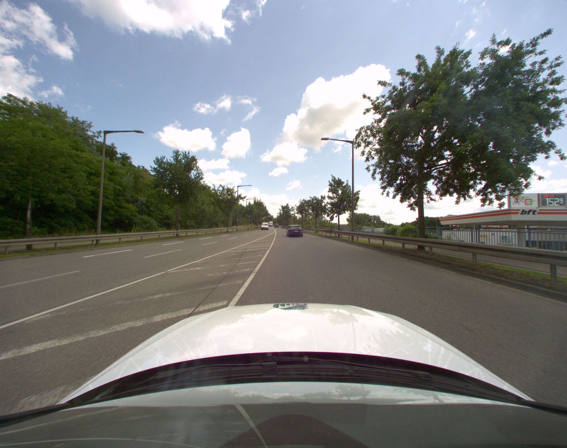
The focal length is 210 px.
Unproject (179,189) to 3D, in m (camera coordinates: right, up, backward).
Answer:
(-11.37, 3.43, -22.41)

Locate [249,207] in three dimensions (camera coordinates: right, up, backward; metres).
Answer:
(-8.27, 3.23, -46.52)

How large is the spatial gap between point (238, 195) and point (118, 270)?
32970 millimetres

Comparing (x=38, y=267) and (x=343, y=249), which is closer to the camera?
(x=38, y=267)

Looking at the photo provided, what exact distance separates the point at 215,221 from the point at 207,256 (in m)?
33.7

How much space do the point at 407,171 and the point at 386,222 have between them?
9670 millimetres

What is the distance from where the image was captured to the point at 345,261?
8.65 meters

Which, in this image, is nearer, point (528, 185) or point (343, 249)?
point (528, 185)

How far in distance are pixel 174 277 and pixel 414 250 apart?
983cm

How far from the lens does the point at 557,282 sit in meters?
4.73

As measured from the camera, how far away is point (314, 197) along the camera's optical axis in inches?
1394

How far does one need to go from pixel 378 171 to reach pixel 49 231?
88.2ft

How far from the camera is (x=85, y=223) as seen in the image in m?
21.6

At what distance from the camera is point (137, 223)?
26777 millimetres

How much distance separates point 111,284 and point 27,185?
11.7m

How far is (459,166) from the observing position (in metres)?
10.5

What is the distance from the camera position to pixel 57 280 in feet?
20.2

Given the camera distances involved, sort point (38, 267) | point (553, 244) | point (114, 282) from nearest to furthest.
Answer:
point (114, 282), point (553, 244), point (38, 267)

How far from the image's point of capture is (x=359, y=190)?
22608mm

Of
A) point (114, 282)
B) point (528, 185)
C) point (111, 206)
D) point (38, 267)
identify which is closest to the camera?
point (114, 282)

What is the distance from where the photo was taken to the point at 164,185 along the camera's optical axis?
72.1ft

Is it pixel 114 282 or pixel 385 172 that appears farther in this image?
pixel 385 172

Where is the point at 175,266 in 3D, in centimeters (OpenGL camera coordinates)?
(-431, -165, -817)
